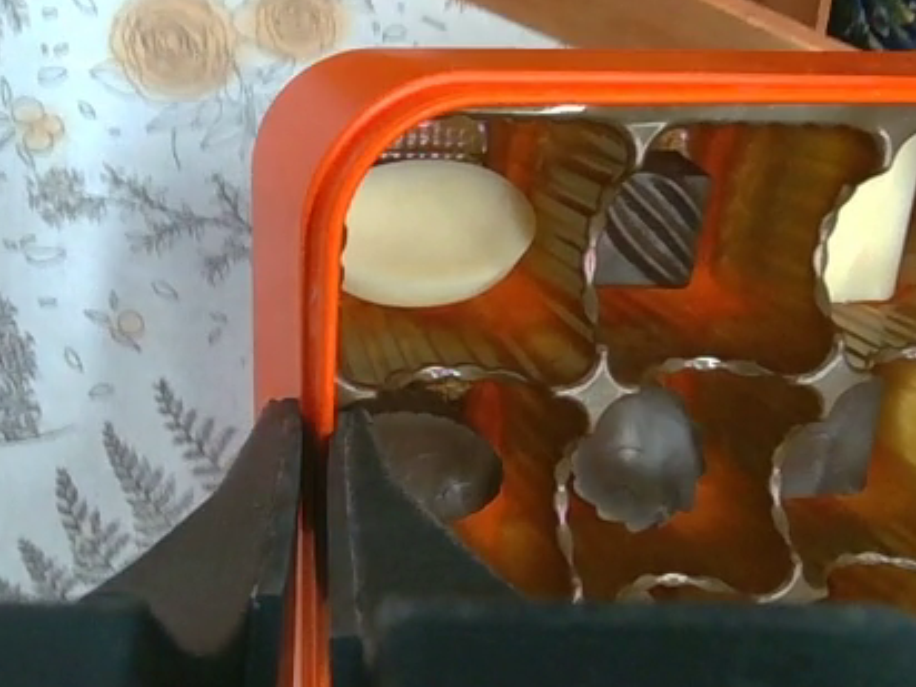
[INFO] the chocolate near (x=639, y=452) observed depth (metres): 0.18
